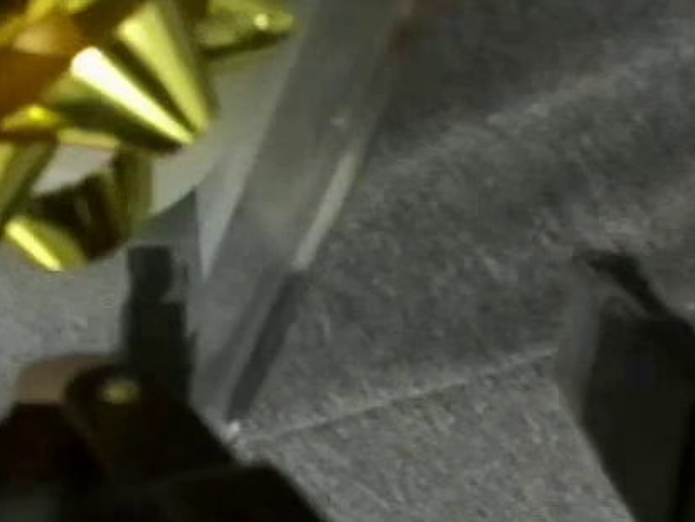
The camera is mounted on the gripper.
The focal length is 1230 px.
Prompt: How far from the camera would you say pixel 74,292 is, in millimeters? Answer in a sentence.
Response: The estimated depth of pixel 74,292 from the camera is 240 millimeters.

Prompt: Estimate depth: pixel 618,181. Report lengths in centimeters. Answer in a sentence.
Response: From where the picture was taken, pixel 618,181 is about 22.7 centimeters away.

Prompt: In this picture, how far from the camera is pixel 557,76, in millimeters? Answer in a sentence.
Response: The distance between the lens and pixel 557,76 is 214 millimeters.

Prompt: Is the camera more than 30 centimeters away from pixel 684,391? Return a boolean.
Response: False

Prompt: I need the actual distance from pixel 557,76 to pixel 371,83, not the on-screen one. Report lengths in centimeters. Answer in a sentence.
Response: In the real scene, pixel 557,76 and pixel 371,83 are separated by 3.1 centimeters, point to point.

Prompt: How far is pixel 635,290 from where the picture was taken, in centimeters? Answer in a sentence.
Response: In camera coordinates, pixel 635,290 has a depth of 16.2 centimeters.

